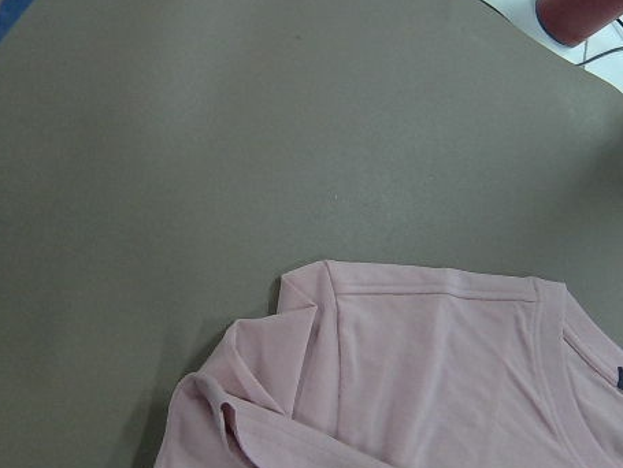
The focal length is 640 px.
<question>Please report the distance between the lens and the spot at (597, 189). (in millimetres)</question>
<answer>413 mm</answer>
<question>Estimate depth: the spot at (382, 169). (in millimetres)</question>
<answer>336 mm</answer>
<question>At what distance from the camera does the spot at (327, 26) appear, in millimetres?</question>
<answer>351 mm</answer>
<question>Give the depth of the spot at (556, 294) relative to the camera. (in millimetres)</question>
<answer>365 mm</answer>
